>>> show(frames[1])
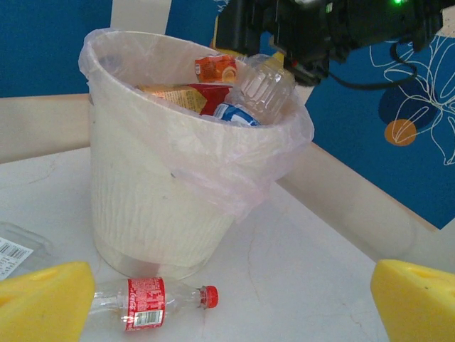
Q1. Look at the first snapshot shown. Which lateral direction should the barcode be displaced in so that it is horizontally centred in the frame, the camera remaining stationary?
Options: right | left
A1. right

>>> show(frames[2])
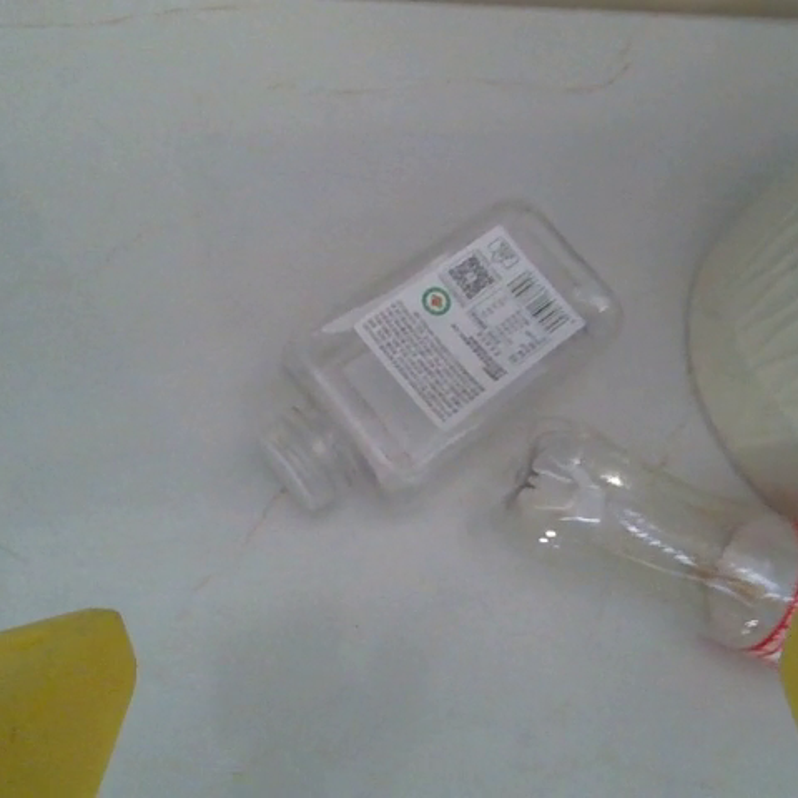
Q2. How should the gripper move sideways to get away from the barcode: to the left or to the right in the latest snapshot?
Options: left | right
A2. left

